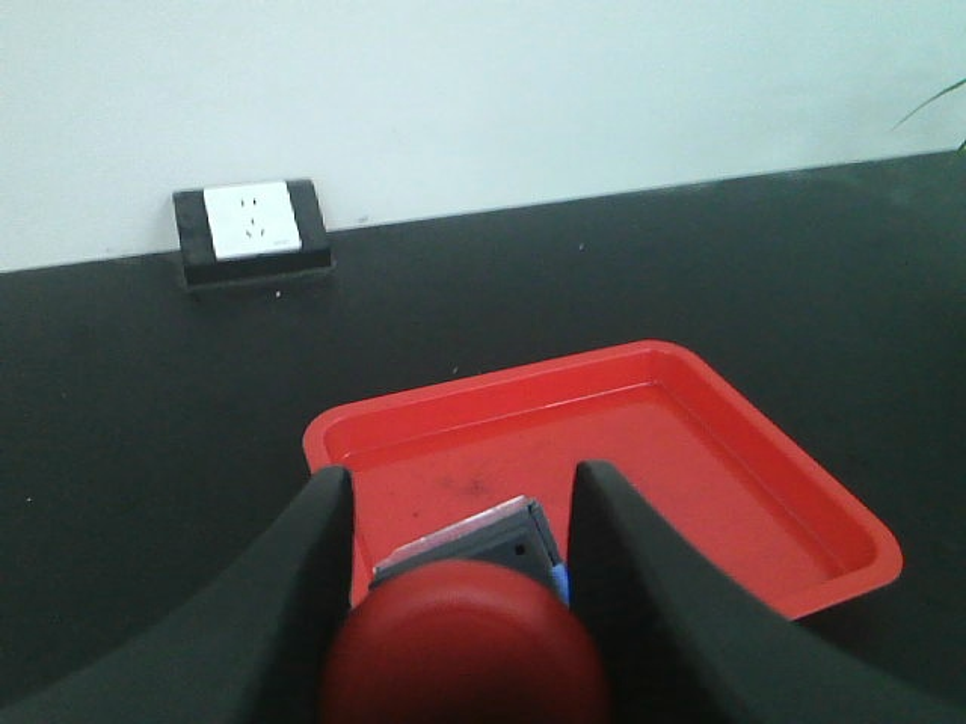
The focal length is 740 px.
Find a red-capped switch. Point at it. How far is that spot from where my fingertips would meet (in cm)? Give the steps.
Where the fingertips would meet: at (470, 515), depth ~ 12.0 cm
Red-capped switch: at (465, 650), depth ~ 7.9 cm
Ahead = object depth - fingertip depth = 7.9 - 12.0 = -4.1 cm
Right of the fingertips ~ -0.1 cm
Down from the fingertips ~ 0.4 cm
Total distance = sqrt(ahead**2 + right**2 + down**2) = sqrt((-4.1)**2 + (-0.1)**2 + 0.4**2) = 4.1 cm
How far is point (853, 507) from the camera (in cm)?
49.1
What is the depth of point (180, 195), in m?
0.78
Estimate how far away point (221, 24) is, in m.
0.72
